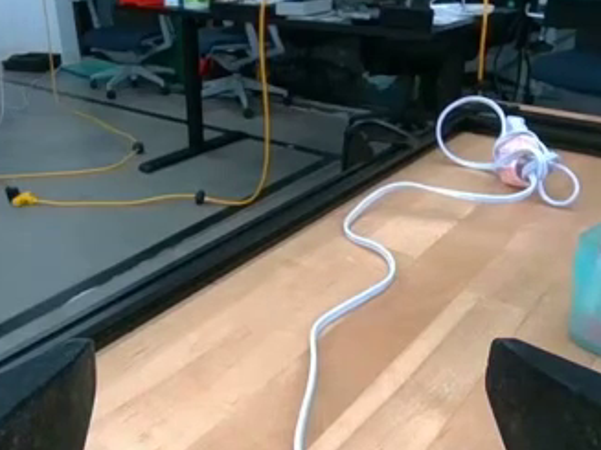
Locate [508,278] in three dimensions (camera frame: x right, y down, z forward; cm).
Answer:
(15.5, 4.1, 46.2)

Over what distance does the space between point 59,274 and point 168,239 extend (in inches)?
16.65

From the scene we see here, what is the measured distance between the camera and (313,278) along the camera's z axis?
45.2 cm

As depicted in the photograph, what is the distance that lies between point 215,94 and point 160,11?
1232 millimetres

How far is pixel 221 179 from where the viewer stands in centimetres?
278.9

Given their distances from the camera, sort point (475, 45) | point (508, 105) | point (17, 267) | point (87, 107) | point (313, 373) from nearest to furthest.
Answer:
point (313, 373)
point (508, 105)
point (17, 267)
point (475, 45)
point (87, 107)

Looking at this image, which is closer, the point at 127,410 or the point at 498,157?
the point at 127,410

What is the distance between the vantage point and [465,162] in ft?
2.180

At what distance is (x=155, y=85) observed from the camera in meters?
4.393

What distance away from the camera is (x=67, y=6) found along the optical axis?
436.7cm

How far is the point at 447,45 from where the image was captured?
2326 millimetres

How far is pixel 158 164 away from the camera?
2.907 metres

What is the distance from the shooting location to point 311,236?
0.516 m

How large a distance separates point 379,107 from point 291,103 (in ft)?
2.017

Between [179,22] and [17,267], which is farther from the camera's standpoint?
[179,22]

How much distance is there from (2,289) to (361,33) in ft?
5.011

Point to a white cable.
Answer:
[311, 390]

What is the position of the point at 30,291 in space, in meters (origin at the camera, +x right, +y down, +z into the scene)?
(-0.873, 0.212, 1.834)
